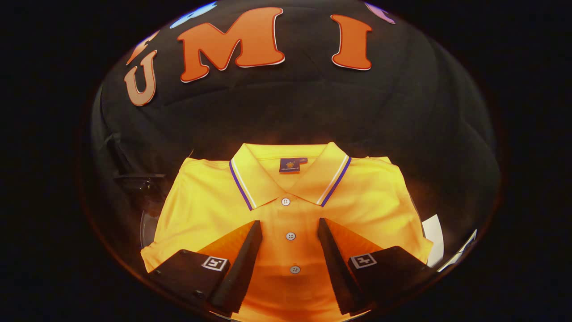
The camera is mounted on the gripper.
point (335, 83) depth estimate - 421 millimetres
nearer to lens (point (292, 60) / point (173, 124)) - Point (292, 60)
distance point (292, 60) to point (335, 83) - 181 millimetres
d(point (355, 114), point (205, 150)) - 725 millimetres
